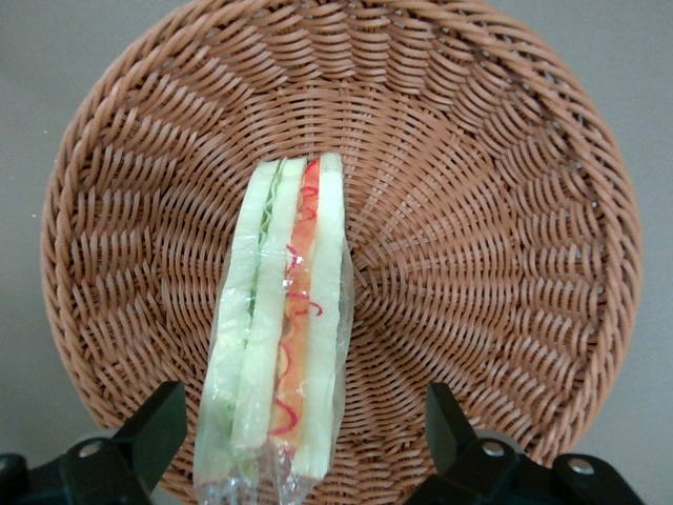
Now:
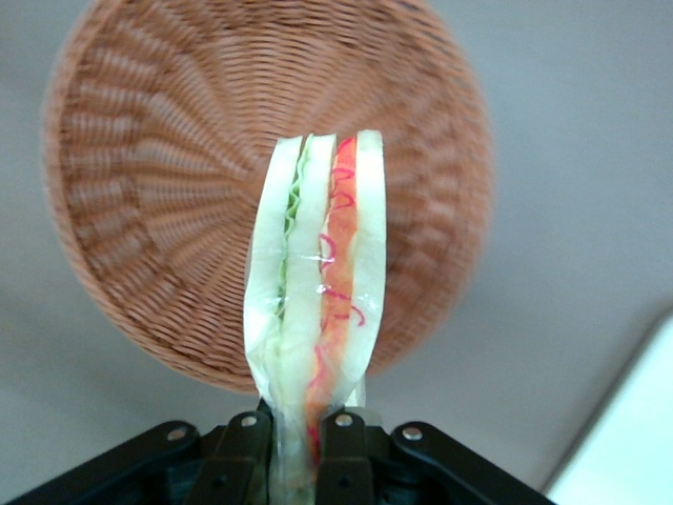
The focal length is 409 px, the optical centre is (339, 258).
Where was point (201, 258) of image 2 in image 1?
hidden
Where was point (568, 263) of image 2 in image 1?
[656, 426]
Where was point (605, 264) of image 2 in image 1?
out of view
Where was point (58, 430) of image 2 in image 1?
out of view
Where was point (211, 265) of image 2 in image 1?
hidden
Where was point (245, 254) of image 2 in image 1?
hidden
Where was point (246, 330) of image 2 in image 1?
moved
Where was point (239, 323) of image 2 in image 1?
hidden
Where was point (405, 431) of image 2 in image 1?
on the gripper
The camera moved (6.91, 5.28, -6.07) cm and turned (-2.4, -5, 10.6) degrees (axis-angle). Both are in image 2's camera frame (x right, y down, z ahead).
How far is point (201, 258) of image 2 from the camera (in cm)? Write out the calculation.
In image 1: hidden, so can't triangulate
Depth by eye ≈ 32.1 cm
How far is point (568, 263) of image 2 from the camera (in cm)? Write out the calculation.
In image 1: (656, 426)
Lens distortion: small
With the camera's turn undone = (656, 426) rotated by (2.4, 5, -10.6) degrees = (739, 351)
Disparity in x = 739 − 568 = 171 px
Pixels from centre = 739 − 339 = 400 px
Depth = (focal length × move right − pixels from centre × move ahead) ÷ disparity = (409 × 6.91 − 400 × (-6.07)) ÷ 171 = (2826.19 − (-2428)) ÷ 171 = 5254.19 ÷ 171 = 30.7 cm
